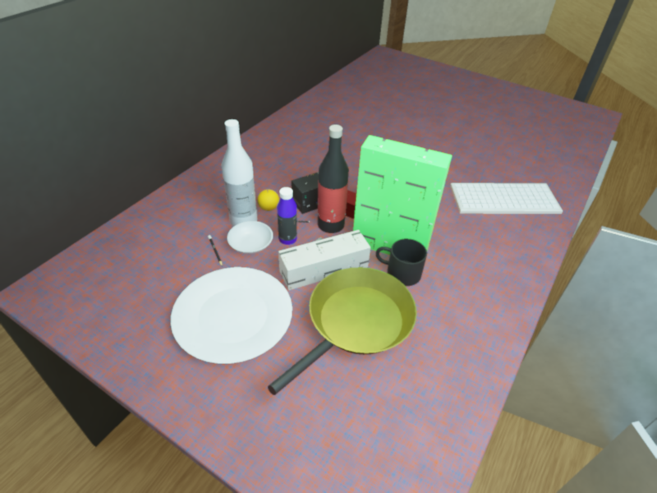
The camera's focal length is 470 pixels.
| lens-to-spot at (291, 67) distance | 171.8 centimeters |
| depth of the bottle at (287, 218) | 118.2 centimeters |
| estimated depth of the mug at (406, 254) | 119.8 centimeters |
